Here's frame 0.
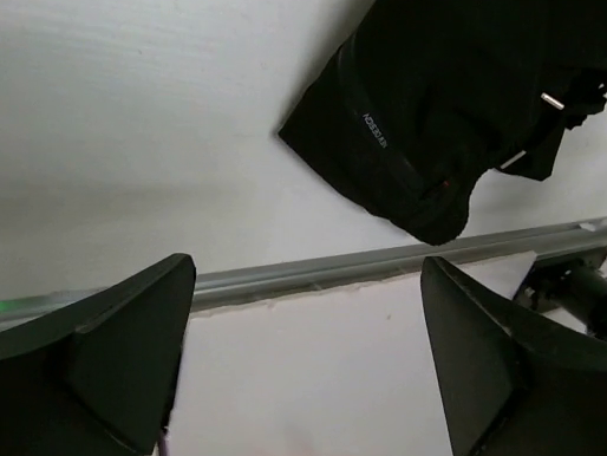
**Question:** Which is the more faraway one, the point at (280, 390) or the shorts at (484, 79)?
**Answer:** The point at (280, 390) is farther.

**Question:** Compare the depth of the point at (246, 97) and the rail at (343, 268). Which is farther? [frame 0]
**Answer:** That's the rail at (343, 268).

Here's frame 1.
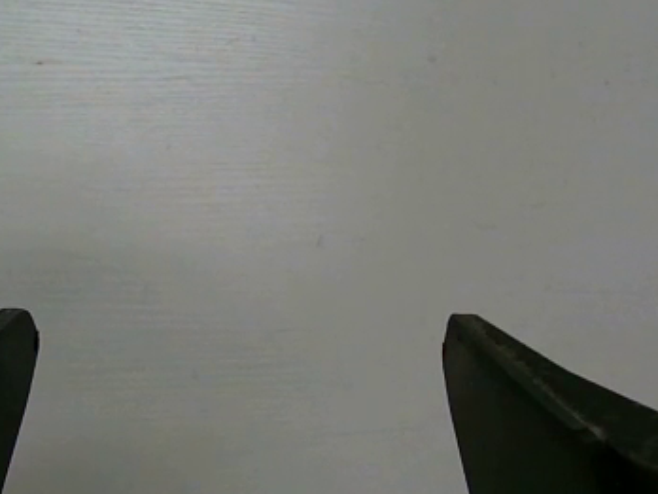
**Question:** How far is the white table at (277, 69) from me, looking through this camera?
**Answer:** 39 cm, roughly.

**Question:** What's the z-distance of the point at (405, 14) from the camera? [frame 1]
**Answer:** 42 cm, roughly.

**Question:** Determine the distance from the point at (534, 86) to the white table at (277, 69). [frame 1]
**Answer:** roughly 16 cm

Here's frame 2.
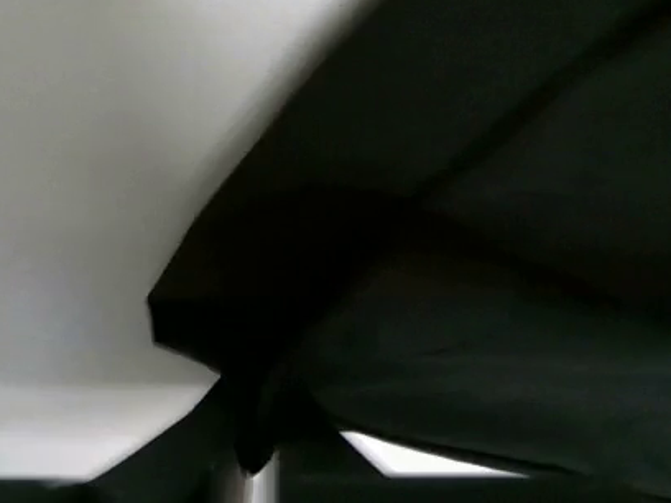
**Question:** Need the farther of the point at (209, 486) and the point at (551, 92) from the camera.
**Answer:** The point at (551, 92), by depth.

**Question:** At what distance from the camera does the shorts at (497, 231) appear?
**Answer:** The shorts at (497, 231) sits about 12 cm away.

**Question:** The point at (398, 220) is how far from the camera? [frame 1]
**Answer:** About 42 cm from the camera.

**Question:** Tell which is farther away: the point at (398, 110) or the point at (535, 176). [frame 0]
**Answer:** The point at (535, 176) is the farther one.

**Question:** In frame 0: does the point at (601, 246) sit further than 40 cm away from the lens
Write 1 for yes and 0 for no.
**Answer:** 1

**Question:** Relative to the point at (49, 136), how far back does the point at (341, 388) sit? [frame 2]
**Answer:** Roughly 7 cm.

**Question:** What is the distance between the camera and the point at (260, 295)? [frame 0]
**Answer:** Approximately 33 cm.

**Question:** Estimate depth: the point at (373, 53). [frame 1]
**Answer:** Approximately 41 cm.

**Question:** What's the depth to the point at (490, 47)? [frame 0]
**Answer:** About 23 cm from the camera.

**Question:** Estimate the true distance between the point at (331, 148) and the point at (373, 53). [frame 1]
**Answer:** Roughly 6 cm.

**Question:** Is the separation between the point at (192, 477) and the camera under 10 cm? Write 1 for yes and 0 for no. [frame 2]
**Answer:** 1

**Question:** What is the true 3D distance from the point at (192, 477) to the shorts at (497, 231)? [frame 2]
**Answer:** My estimate is 7 cm.

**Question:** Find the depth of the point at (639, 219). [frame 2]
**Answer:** Maybe 13 cm.

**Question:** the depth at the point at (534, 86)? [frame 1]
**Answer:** Depth: 45 cm.

